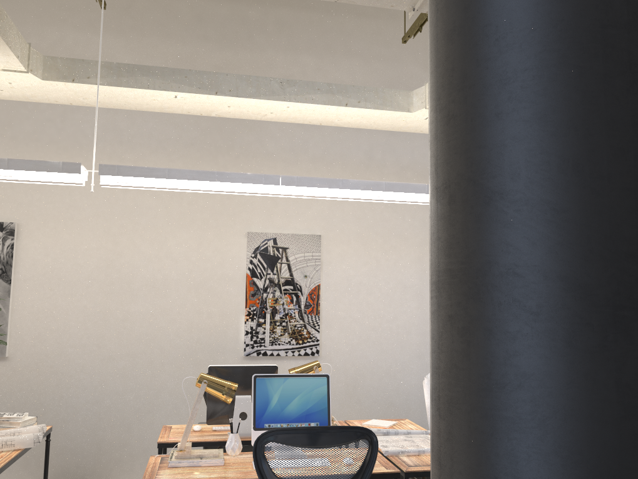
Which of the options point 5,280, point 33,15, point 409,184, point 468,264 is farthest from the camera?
point 33,15

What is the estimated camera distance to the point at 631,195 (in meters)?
1.01

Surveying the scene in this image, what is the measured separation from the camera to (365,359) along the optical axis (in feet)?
18.0

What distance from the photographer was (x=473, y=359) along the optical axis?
3.55 ft

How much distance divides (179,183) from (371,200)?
4.45 feet

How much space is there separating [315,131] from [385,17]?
59.0 inches

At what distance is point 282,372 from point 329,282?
986mm

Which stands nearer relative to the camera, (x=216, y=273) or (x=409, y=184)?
(x=409, y=184)

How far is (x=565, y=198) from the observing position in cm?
102

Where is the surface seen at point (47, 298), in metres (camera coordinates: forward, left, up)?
(4.98, 2.44, -0.53)

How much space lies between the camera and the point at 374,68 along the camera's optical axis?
5871 mm

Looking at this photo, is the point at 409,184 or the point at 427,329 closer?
the point at 409,184

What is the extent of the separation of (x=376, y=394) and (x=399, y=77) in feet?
10.8

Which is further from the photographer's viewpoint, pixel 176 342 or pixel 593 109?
pixel 176 342

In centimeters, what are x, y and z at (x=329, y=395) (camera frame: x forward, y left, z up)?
(342, -6, -96)

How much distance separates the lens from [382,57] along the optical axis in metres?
5.90

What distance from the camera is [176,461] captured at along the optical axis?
3.06 metres

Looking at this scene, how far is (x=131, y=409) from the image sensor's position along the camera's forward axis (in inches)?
197

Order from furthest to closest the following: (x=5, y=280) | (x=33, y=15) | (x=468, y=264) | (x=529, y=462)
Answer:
(x=33, y=15) → (x=5, y=280) → (x=468, y=264) → (x=529, y=462)

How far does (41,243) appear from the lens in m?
5.02

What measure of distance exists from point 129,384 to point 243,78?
9.62 feet

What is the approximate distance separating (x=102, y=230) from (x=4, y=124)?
4.25 ft

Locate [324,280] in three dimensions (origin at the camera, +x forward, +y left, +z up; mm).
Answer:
(5504, -56, -411)
